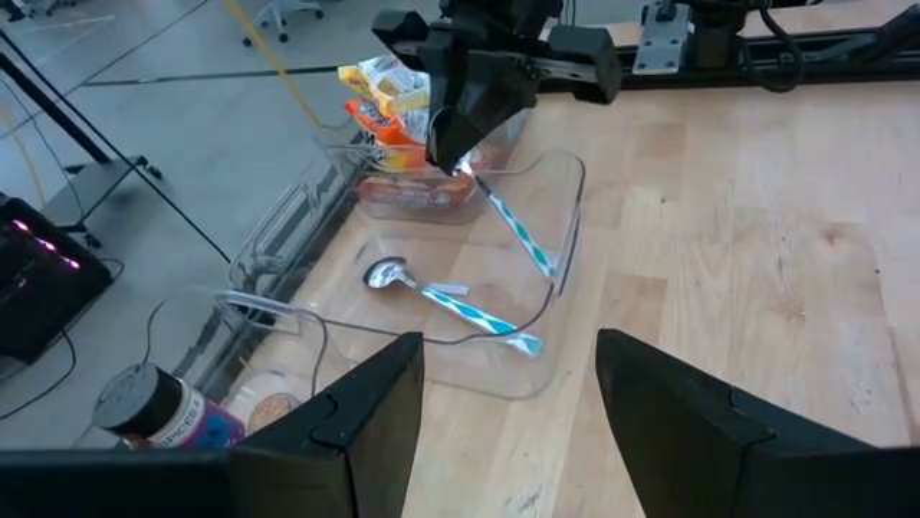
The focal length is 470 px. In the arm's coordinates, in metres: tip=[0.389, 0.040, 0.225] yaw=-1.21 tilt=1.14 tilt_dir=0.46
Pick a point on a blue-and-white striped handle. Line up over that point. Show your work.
Blue-and-white striped handle: at (525, 343)
Spot straight below the gripper: below the image
Gap right in the image ≈ -0.010 m
Gap up in the image ≈ 0.155 m
Image right, in the arm's axes = (cos(yaw), sin(yaw)) = (cos(-1.21), sin(-1.21)) = (0.353, -0.936)
Image up, in the arm's axes = (-sin(yaw), cos(yaw)) = (0.936, 0.353)
Move = gap right × image right + gap up × image up = -0.010 × (0.353, -0.936) + 0.155 × (0.936, 0.353) = (0.142, 0.064) m
New position = tip + move = (0.389, 0.040) + (0.142, 0.064) = (0.531, 0.104) m
Distance to move = √(0.142² + 0.064²) = 0.156 m
Lined up to begin with (within 0.02 m)? 0.156 ≥ 0.02, so no
